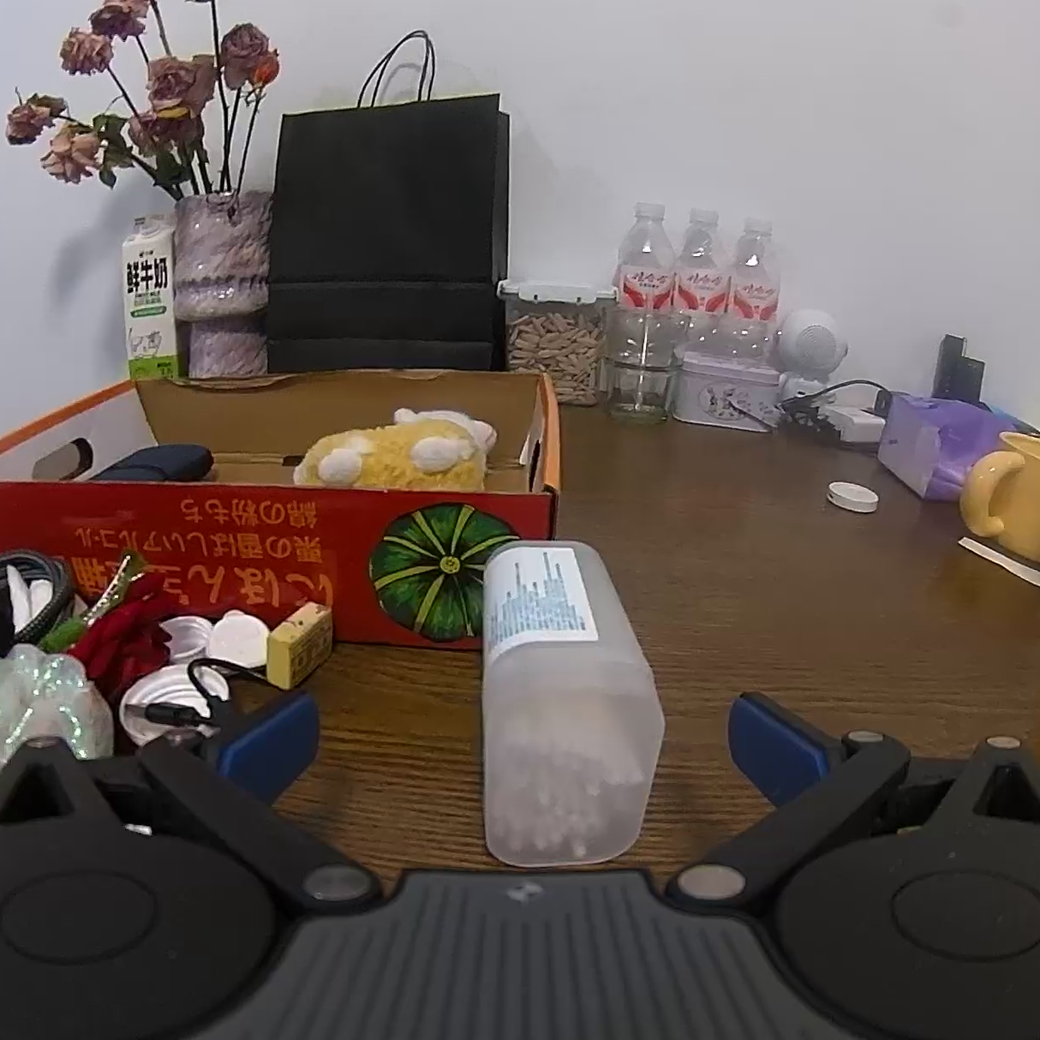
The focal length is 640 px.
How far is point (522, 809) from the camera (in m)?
0.16
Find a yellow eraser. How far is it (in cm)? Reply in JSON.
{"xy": [300, 643], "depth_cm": 22.5}
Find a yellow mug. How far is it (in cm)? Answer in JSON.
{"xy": [1028, 496], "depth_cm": 36.2}
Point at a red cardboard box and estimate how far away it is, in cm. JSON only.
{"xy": [395, 562], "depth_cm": 24.1}
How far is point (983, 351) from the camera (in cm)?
66.8
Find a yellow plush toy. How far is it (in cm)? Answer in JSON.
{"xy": [438, 450], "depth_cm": 32.9}
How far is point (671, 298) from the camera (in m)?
0.65
